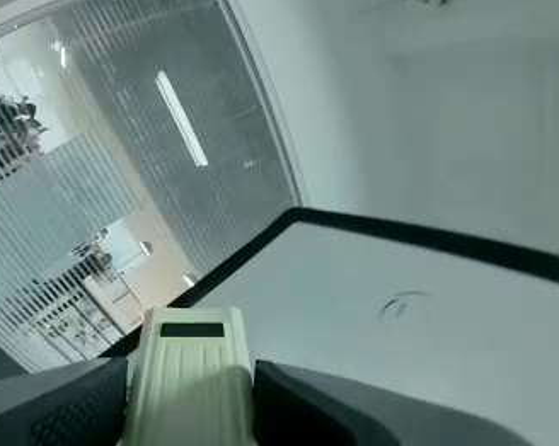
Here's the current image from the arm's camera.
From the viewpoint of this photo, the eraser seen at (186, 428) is 0.070 meters away.
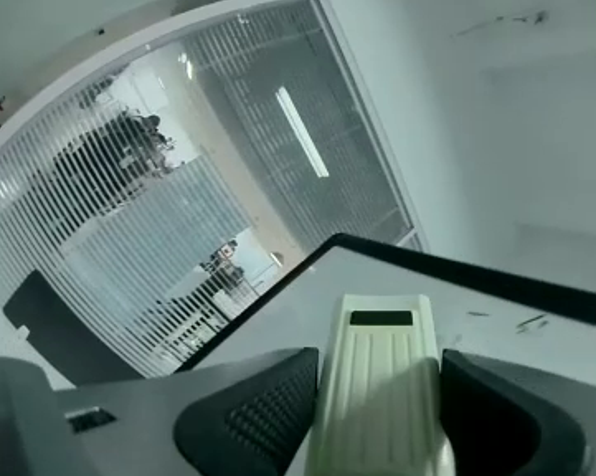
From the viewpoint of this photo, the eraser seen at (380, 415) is 0.078 meters away.
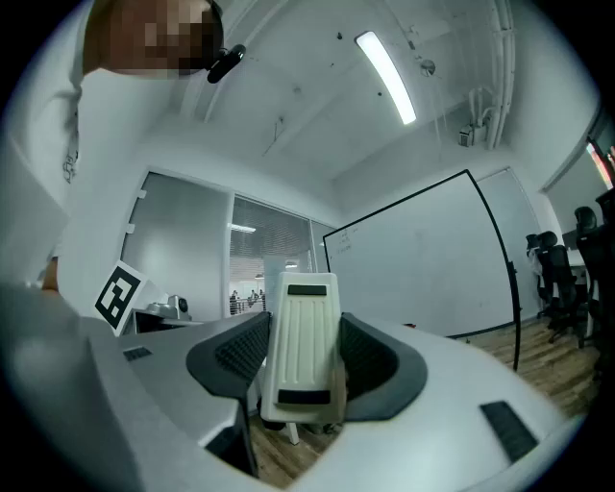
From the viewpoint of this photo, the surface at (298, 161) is 2.657 meters away.
